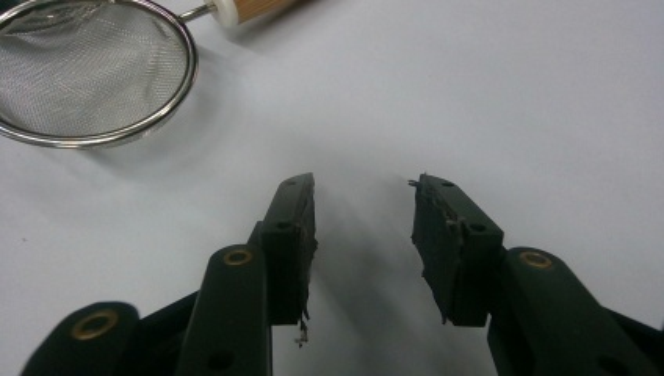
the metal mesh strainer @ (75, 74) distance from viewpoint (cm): 14.9
